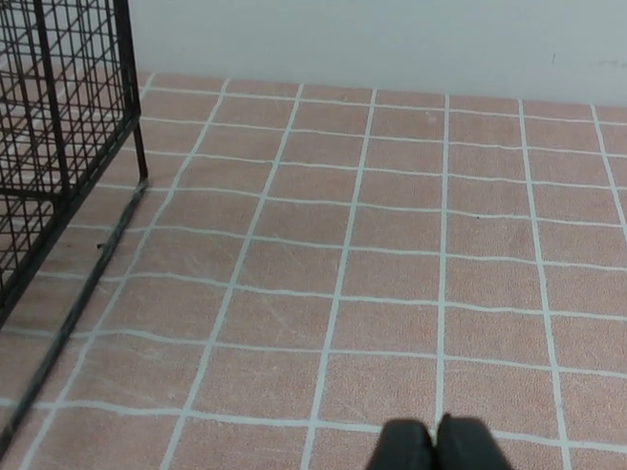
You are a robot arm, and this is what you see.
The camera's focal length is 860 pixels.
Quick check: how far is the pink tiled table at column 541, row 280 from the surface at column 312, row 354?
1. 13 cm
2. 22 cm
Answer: 1
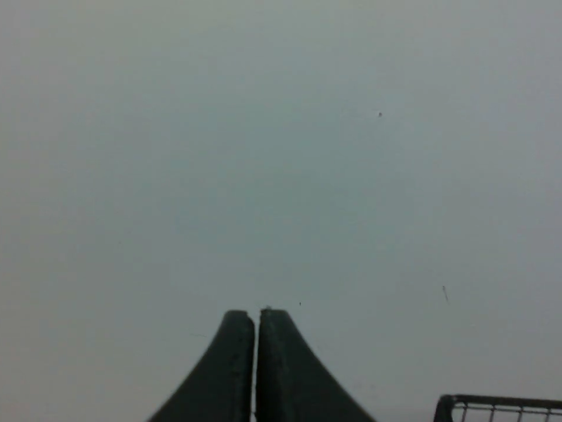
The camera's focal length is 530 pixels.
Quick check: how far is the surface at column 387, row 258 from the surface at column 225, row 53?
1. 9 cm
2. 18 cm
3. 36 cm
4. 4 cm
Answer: 2
